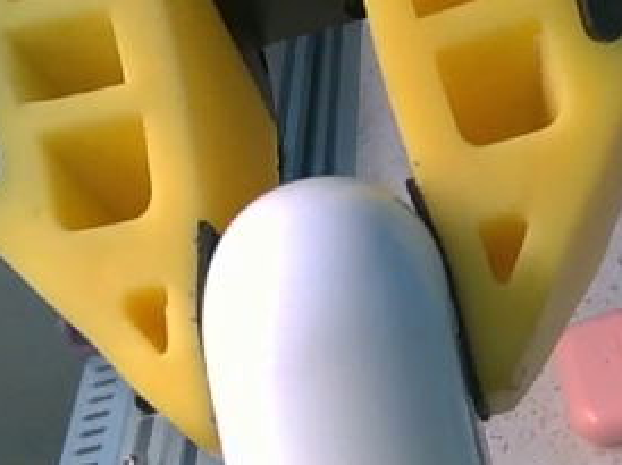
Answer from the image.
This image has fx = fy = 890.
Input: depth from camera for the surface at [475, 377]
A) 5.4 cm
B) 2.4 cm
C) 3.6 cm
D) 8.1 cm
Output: D) 8.1 cm
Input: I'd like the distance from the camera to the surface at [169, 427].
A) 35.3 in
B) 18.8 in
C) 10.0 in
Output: B) 18.8 in
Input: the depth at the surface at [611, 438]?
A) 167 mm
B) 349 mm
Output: B) 349 mm
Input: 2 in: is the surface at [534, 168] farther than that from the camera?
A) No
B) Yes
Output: B) Yes
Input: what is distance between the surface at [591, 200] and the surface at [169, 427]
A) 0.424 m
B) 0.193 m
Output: A) 0.424 m
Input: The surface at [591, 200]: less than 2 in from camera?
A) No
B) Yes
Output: A) No
